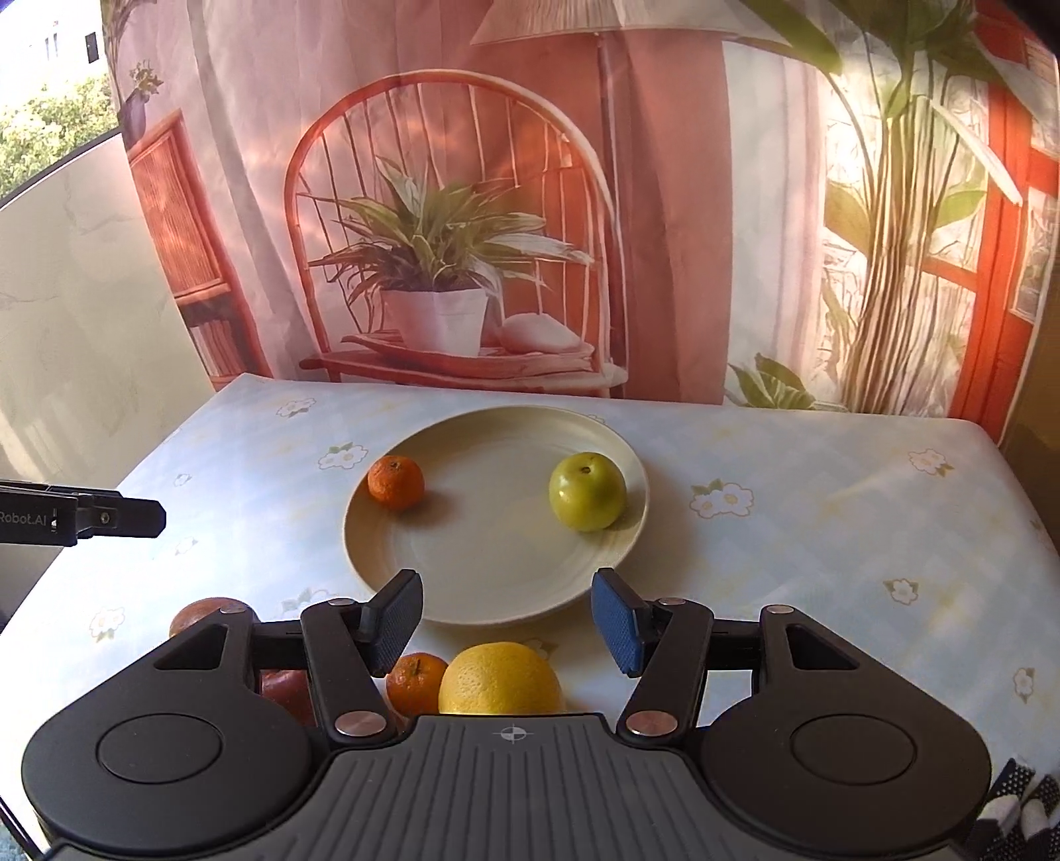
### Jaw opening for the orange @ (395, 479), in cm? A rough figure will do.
4 cm

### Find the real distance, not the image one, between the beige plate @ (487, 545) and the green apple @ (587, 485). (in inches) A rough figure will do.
3 in

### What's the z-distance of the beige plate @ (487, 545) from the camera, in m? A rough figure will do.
0.31 m

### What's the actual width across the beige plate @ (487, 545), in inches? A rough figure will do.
7 in

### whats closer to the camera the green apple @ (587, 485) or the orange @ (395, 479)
the green apple

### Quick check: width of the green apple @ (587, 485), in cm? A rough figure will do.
5 cm

